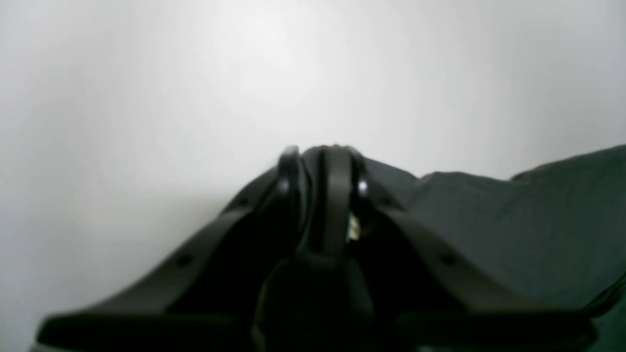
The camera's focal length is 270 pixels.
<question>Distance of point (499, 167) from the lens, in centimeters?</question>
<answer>About 13.8 centimeters.</answer>
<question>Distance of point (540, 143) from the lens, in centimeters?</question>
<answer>About 13.8 centimeters.</answer>
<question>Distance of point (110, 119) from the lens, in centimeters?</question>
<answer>About 10.2 centimeters.</answer>
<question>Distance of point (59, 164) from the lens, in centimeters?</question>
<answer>About 10.2 centimeters.</answer>
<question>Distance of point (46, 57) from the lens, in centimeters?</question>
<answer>About 9.4 centimeters.</answer>
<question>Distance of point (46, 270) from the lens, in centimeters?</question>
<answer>About 10.9 centimeters.</answer>
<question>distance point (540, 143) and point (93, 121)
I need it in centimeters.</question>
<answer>About 20.6 centimeters.</answer>
